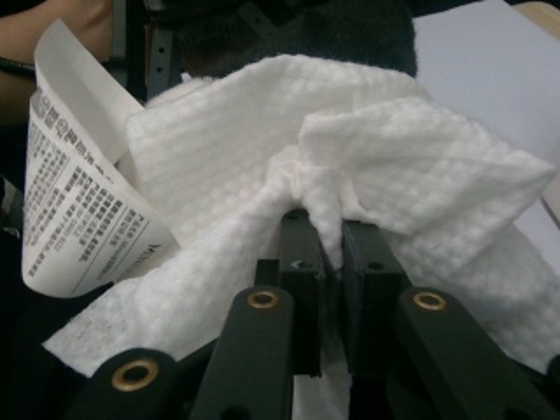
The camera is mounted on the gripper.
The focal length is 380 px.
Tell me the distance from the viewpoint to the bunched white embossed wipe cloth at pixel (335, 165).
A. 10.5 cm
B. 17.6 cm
A

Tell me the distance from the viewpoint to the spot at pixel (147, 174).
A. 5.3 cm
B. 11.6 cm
B

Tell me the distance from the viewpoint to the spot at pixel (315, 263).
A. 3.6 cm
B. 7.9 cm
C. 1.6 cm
B

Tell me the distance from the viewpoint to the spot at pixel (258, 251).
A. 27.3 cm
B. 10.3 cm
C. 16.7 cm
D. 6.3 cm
B

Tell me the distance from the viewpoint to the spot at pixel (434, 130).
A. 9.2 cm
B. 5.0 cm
A

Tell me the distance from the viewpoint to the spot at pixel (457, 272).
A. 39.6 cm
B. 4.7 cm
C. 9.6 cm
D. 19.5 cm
C

